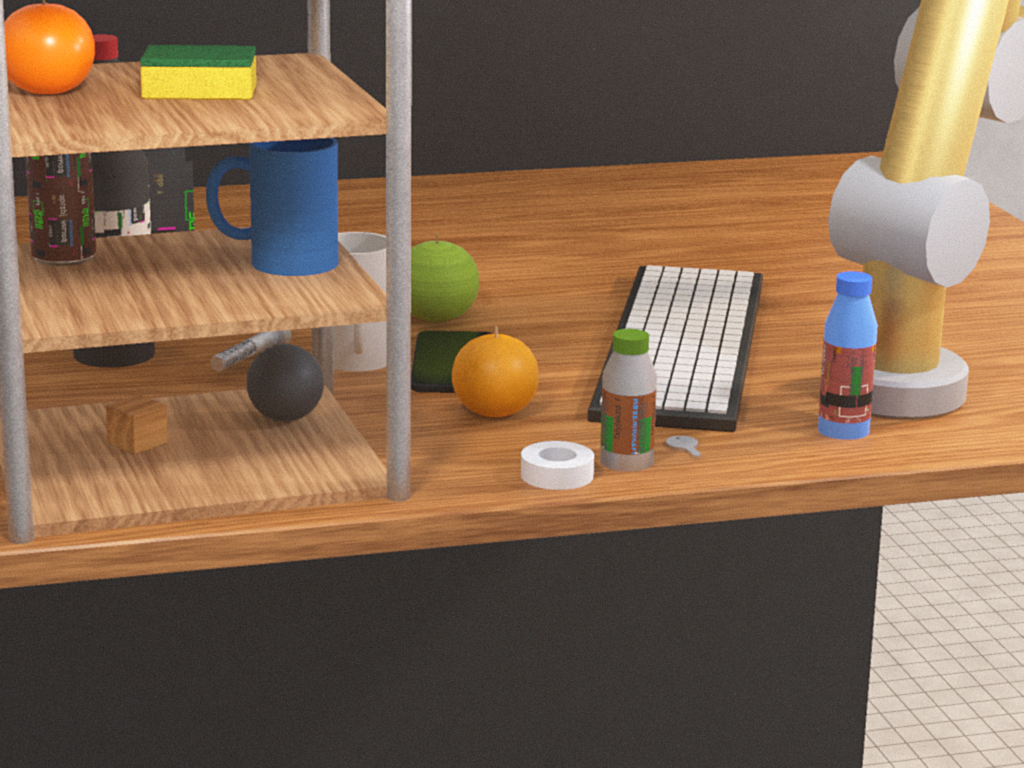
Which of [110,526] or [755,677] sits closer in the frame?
[110,526]

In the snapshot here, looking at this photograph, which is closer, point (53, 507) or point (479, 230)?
point (53, 507)

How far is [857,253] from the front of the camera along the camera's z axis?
6.717 feet

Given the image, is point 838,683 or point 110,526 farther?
point 838,683

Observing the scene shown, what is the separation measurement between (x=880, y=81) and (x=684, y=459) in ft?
3.668

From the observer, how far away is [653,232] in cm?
259.0

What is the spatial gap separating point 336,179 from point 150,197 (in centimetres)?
37.0

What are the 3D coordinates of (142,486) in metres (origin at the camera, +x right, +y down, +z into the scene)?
(-0.296, 0.082, 1.845)

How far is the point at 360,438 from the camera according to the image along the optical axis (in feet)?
6.404

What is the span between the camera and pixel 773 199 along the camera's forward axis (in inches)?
107.45

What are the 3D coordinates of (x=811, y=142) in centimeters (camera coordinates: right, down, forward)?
(38.0, -30.6, 292.5)

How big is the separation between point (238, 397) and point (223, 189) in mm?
737

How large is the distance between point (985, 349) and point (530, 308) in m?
0.452

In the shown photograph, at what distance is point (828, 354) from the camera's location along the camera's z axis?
1983mm

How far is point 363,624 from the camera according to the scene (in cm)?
299.0

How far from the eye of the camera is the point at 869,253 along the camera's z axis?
2034 mm

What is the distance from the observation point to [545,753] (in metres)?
3.129
